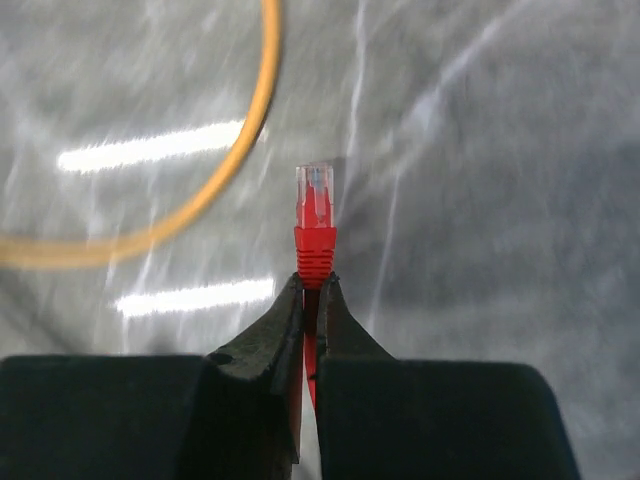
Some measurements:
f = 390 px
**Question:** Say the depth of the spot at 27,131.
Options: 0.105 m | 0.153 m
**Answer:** 0.153 m

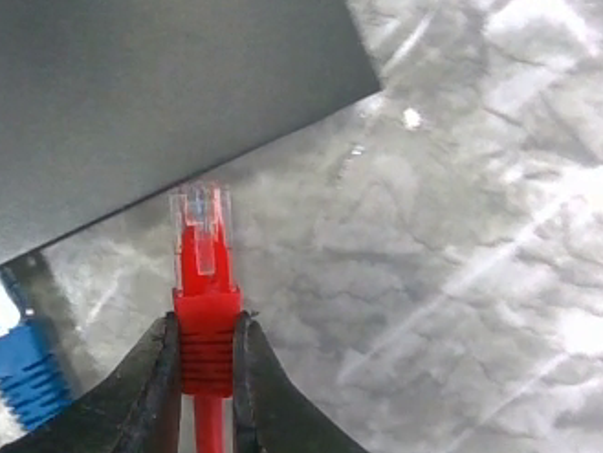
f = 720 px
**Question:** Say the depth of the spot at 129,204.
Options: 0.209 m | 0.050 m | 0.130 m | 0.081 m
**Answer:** 0.130 m

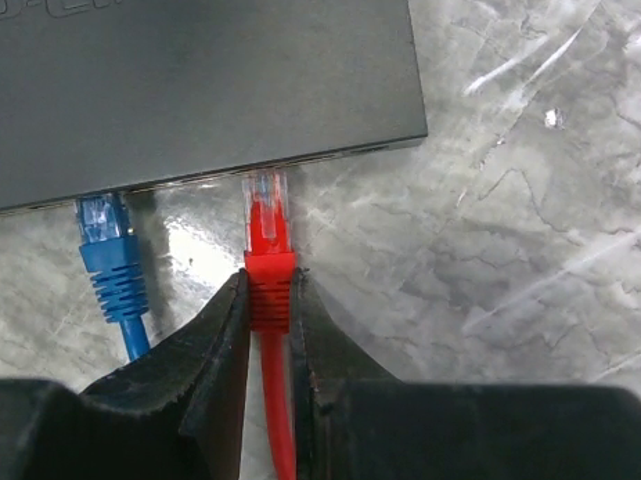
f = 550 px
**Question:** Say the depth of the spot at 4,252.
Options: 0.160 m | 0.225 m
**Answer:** 0.160 m

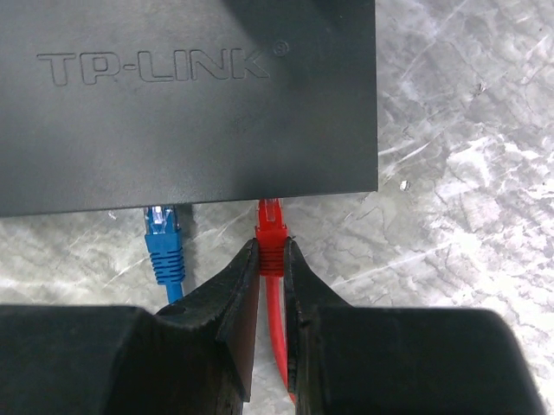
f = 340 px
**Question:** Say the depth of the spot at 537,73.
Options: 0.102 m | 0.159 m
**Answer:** 0.159 m

